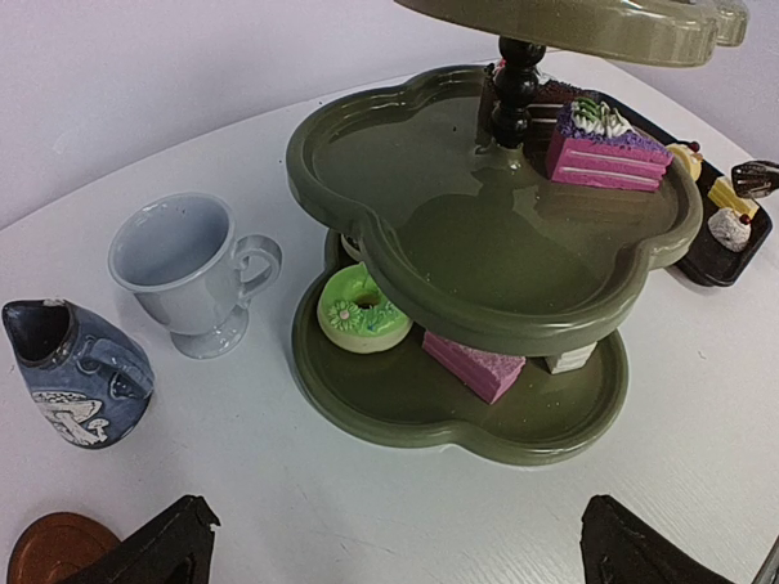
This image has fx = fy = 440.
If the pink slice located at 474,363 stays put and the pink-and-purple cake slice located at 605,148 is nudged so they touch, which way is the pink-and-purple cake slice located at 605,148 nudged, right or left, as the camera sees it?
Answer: left
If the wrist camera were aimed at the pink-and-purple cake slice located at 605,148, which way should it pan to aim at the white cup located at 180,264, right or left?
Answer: left
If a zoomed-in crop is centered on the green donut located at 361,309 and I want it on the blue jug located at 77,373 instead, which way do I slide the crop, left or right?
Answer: left
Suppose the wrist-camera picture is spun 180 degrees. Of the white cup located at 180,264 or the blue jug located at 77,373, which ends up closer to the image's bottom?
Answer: the white cup
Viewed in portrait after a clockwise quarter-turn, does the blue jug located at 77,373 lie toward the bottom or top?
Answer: top
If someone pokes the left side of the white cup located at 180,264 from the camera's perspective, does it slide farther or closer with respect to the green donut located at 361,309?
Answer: closer
